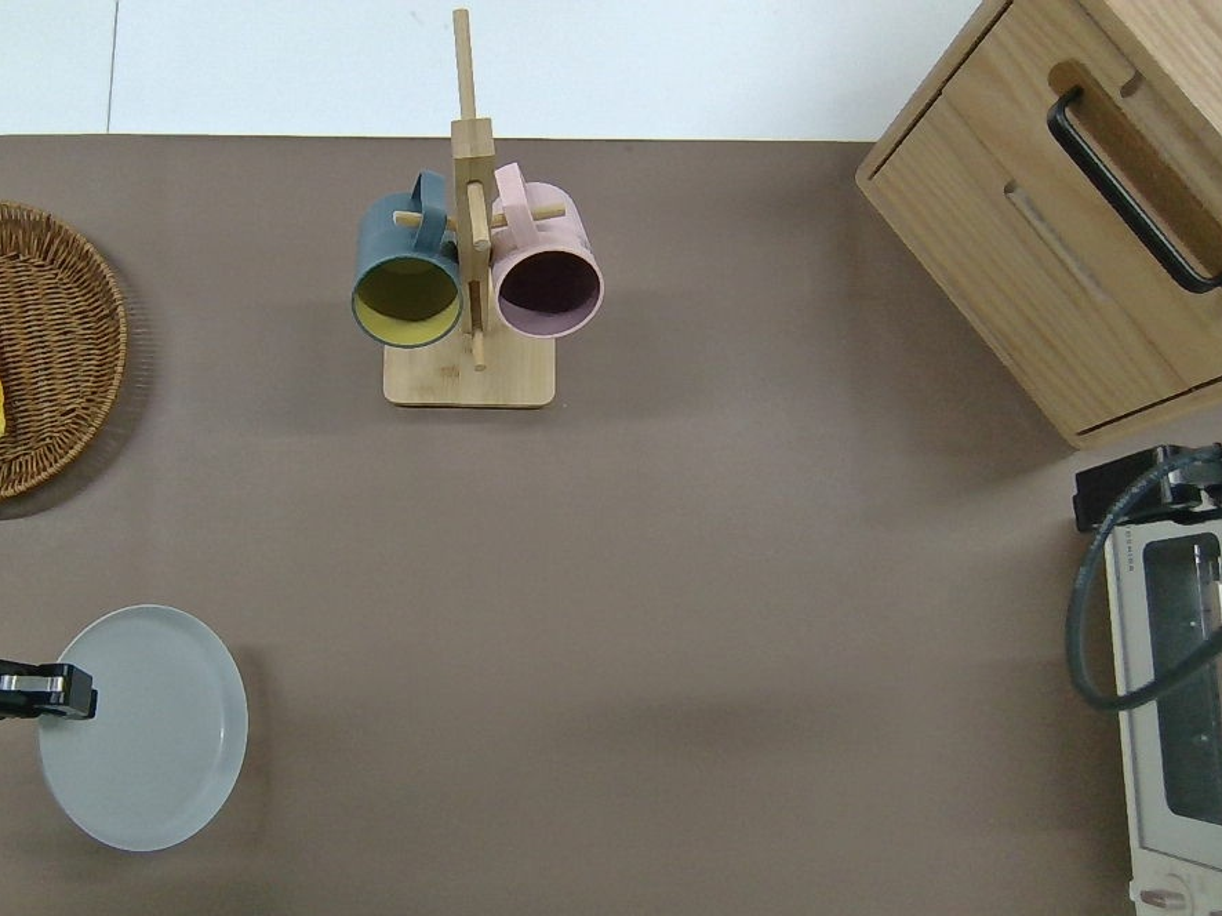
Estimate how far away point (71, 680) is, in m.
0.63
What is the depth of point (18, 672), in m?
0.61
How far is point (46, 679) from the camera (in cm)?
61.6
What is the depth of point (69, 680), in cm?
62.9
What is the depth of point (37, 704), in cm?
65.1
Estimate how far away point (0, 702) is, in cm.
61.8
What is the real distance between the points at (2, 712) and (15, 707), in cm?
1.2
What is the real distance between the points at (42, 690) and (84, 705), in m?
0.08
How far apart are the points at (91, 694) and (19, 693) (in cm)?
9.4
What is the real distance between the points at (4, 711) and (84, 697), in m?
0.07
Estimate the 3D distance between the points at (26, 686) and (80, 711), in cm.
9.4
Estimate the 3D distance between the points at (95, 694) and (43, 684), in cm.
9.3
